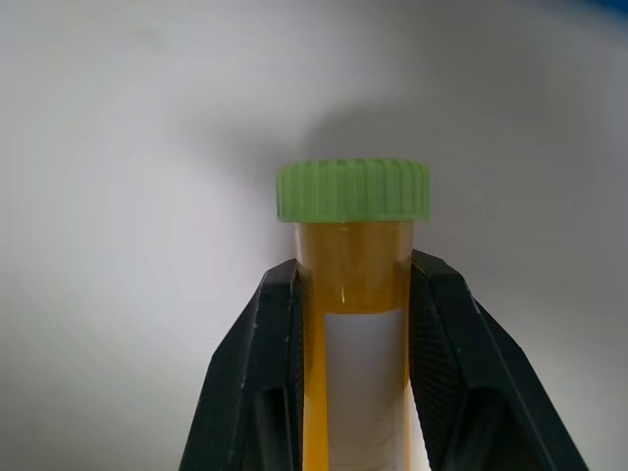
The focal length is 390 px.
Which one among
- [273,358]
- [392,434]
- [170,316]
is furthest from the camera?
[170,316]

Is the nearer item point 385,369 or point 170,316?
point 385,369

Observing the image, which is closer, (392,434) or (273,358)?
(273,358)

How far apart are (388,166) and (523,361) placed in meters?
0.04

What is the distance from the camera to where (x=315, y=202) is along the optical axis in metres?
0.08

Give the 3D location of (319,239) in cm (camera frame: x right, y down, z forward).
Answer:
(0.2, 0.1, 8.1)

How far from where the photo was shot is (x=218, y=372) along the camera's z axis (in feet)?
0.21

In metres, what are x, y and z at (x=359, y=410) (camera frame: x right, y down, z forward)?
(0.011, 0.038, 0.083)

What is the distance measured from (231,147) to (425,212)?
0.06m

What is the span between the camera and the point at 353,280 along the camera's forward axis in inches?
3.12

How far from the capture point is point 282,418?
0.06 m

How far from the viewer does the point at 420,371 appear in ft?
0.26

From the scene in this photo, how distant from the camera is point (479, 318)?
0.07 m

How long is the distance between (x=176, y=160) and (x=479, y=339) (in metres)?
0.09

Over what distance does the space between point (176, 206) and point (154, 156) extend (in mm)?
16

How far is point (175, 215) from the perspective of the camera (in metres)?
0.12

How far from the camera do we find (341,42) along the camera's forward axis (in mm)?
111

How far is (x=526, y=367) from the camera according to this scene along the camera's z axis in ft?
0.20

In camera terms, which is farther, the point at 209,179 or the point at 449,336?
the point at 209,179

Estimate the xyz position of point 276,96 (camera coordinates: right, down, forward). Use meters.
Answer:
(-0.009, -0.040, 0.112)

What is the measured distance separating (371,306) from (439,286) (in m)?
0.01

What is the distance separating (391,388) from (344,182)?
0.05 meters

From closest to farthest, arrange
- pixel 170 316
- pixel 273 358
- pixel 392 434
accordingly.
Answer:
pixel 273 358, pixel 392 434, pixel 170 316
